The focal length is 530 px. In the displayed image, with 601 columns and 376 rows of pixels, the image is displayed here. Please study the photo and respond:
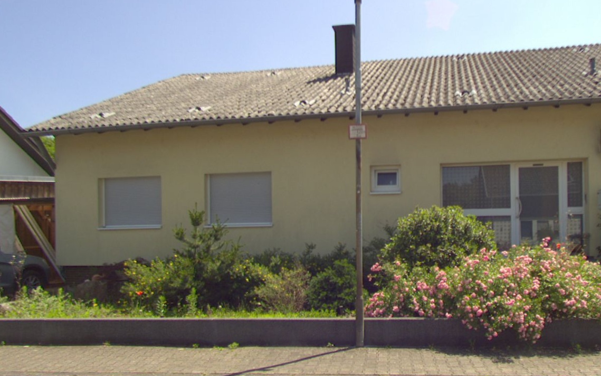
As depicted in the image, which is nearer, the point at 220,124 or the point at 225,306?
the point at 225,306

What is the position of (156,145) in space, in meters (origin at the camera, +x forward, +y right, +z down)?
(12.90, -3.35, -0.95)

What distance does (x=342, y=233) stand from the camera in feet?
37.5

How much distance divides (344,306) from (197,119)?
5.71 metres

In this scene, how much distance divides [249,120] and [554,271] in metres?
6.89

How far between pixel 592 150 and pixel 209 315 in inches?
314

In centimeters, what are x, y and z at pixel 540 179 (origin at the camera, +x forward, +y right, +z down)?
(1085, 509, -18)

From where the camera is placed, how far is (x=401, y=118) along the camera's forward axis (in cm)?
1132

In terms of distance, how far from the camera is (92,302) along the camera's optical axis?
10629mm

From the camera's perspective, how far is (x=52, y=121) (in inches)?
539

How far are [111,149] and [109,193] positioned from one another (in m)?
1.05

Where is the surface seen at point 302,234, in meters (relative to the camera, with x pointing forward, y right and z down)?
(11.67, 0.07, 1.00)

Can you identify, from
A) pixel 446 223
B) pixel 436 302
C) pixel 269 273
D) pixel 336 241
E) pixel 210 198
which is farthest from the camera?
pixel 210 198

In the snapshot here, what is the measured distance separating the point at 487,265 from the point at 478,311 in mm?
648

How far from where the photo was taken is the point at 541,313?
6353mm

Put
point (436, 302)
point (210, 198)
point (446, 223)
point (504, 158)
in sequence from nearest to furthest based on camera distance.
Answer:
point (436, 302) → point (446, 223) → point (504, 158) → point (210, 198)

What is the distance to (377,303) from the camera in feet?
25.0

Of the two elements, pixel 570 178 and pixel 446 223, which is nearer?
pixel 446 223

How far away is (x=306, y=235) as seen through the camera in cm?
1166

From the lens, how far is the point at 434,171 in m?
11.0

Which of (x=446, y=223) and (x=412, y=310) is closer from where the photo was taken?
(x=412, y=310)

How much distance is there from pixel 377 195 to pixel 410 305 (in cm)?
425

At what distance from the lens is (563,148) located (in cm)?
1034
